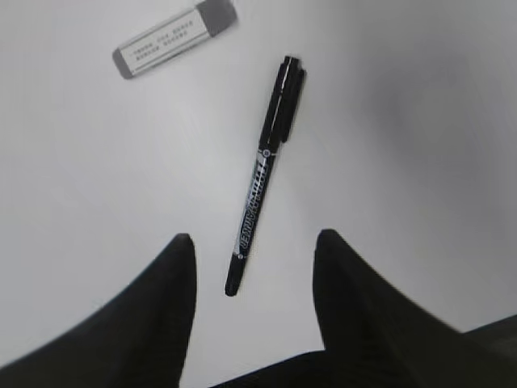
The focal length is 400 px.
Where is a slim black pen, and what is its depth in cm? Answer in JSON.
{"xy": [260, 173], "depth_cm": 21.1}
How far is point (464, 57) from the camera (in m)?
0.20
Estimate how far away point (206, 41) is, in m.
0.20
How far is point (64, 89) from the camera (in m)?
0.21
